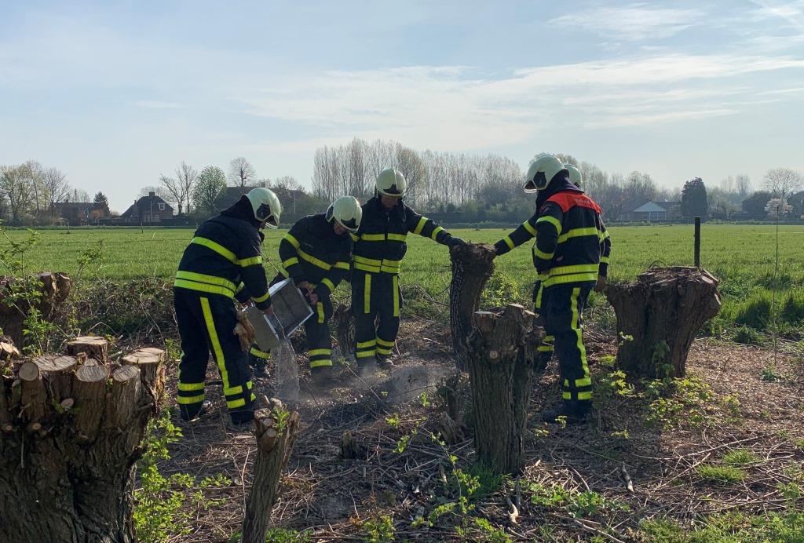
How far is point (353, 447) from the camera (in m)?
4.77
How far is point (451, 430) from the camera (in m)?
4.89
